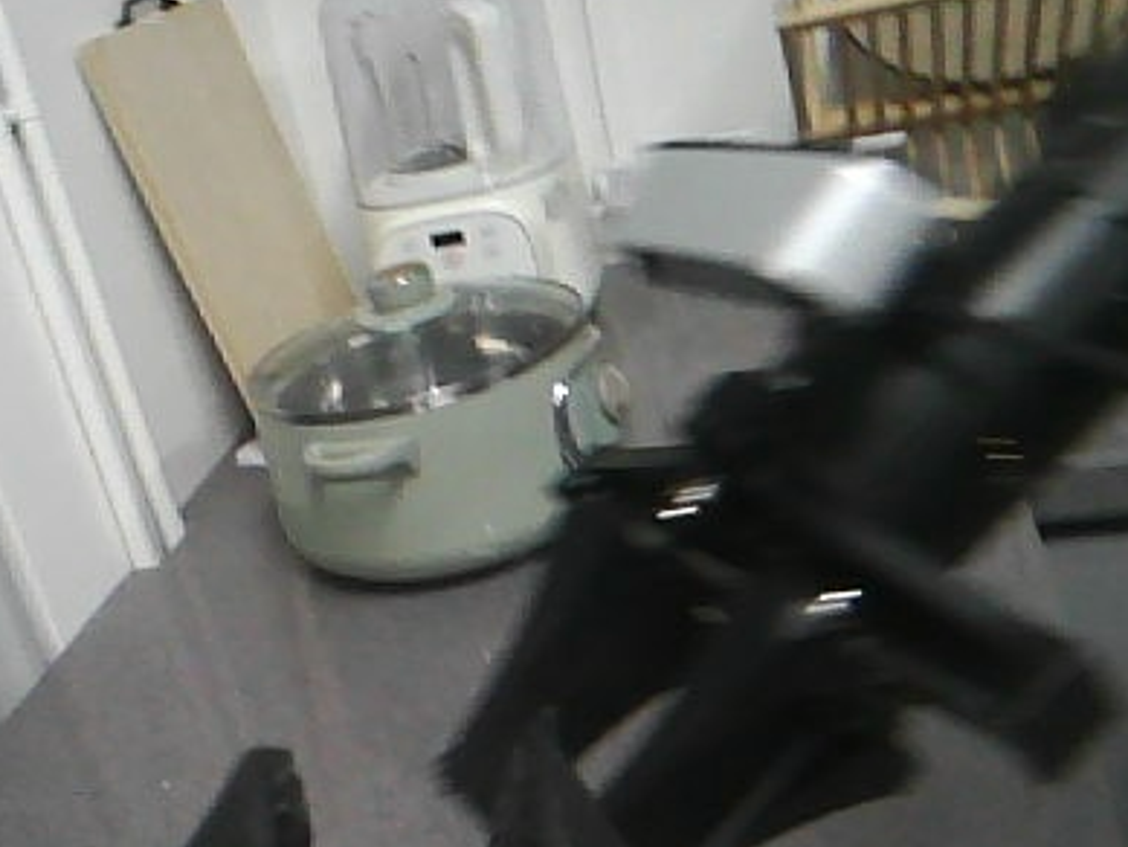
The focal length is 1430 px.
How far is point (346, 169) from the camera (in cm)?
142.8
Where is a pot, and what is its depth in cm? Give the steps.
Position in the image: (427, 422)
Edge pixels: (268, 462), (613, 371)
Size in pixels = sqrt((613 - 268)^2 + (462 - 371)^2) = 357 px
Physical size: about 23.4 cm
Depth = focal length * physical size / size in pixels = 1430 * 23.4 / 357 = 93.7 cm
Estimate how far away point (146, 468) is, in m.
1.096
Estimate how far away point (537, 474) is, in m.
0.902
